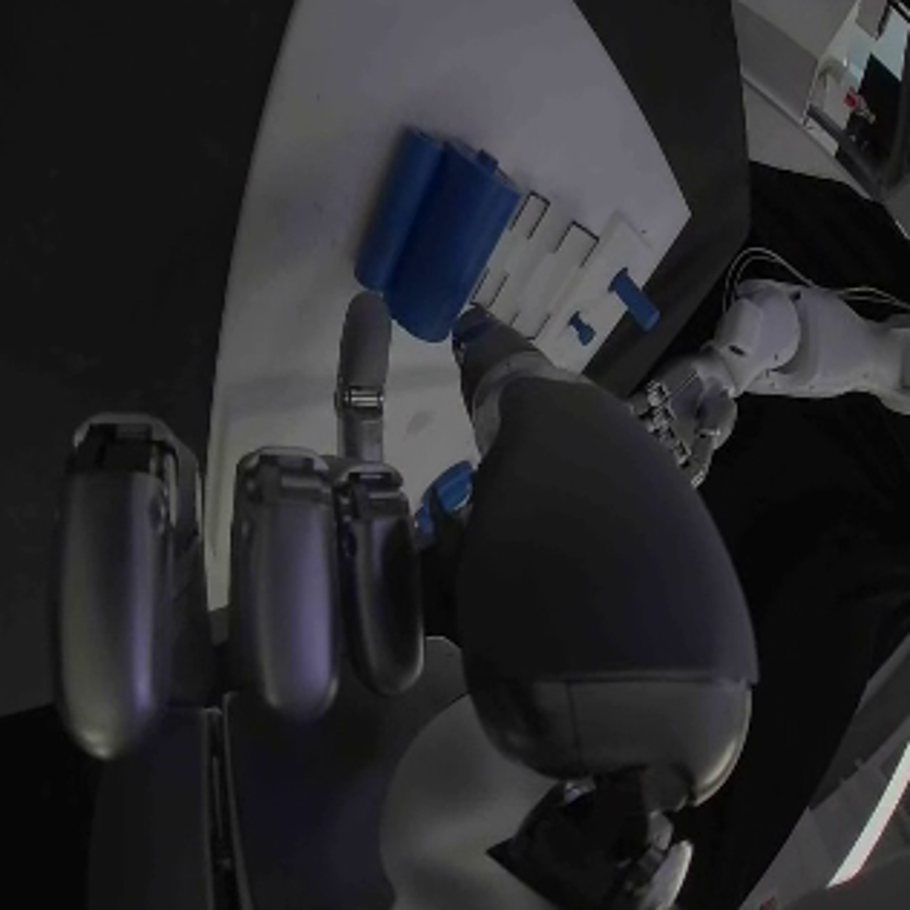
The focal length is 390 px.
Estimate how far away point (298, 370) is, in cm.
15.9
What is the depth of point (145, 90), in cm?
7.0
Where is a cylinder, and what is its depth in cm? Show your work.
Position in the image: (430, 237)
Opposite edges: (376, 207), (486, 264)
Apparent span = sqrt((486 - 376)**2 + (264 - 207)**2) = 124 px
Physical span ~ 4.1 cm
Depth = focal length * physical span / apparent span = 390 * 4.1 / 124 = 12.9 cm
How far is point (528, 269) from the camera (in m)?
0.200
